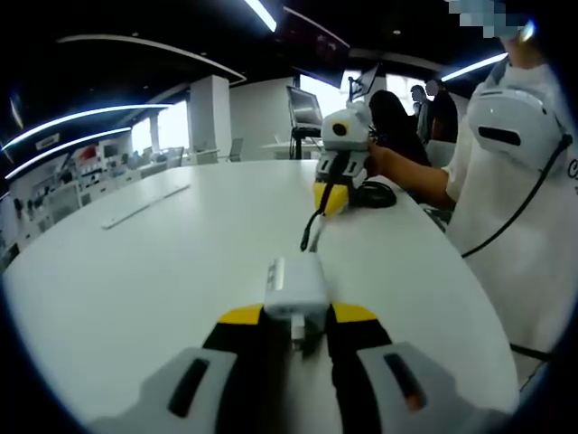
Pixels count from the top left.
From the camera, how far is pixel (327, 247)? Answer in a sentence. -> It's roughly 198 millimetres from the lens.
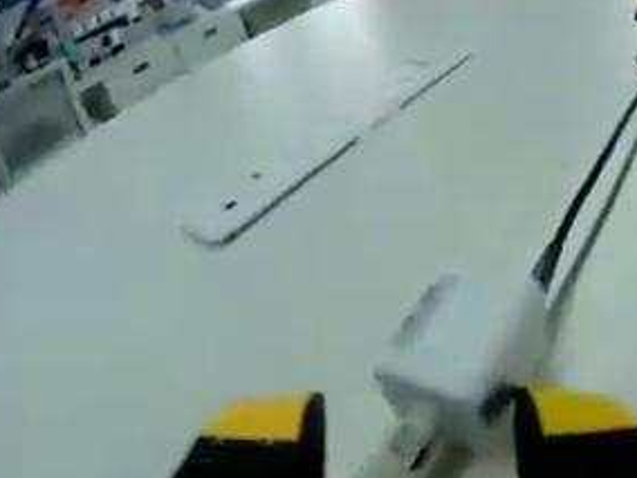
From the camera, how far is the white worktop at (131, 333)? Answer in a sentence. -> It's roughly 247 millimetres from the lens.
